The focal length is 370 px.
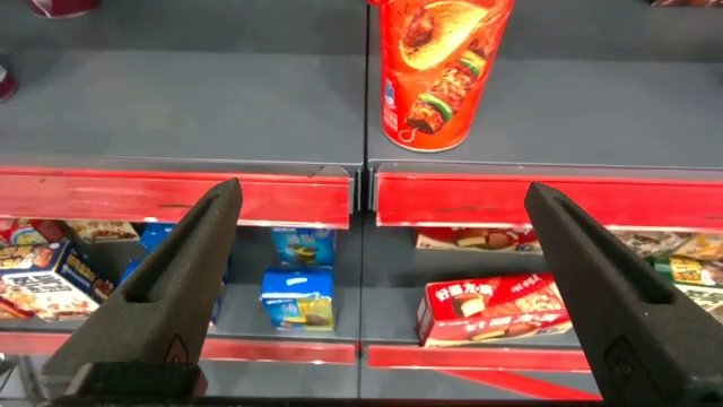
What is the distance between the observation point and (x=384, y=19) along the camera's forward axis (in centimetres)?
20.1

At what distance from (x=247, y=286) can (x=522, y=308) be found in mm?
411

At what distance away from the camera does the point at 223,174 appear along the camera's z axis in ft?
0.82

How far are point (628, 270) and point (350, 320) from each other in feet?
1.71

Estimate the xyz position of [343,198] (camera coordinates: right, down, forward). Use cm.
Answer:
(-1.1, -0.3, 25.4)

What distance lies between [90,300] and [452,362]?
0.53 m

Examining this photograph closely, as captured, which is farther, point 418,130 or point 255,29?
point 255,29

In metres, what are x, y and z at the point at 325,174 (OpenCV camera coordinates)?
(-0.023, -0.019, 0.250)

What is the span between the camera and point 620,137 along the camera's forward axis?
258mm

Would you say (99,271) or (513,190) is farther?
(99,271)

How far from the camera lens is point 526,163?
0.25m

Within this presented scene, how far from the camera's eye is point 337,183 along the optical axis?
0.817ft

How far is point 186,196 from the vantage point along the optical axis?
0.26m

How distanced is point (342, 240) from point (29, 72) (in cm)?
46.2

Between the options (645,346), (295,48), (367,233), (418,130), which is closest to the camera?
(645,346)

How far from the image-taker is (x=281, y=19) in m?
0.37

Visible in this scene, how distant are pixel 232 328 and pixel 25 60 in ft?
1.33

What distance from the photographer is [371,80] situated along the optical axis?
303 mm

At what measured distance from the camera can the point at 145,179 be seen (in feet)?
0.83

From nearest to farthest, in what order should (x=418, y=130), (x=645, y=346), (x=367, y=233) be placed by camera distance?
(x=645, y=346) → (x=418, y=130) → (x=367, y=233)

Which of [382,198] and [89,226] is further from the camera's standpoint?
[89,226]

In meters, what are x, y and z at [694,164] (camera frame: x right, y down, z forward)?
(0.222, -0.025, 0.243)

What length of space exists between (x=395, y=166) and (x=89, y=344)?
199mm
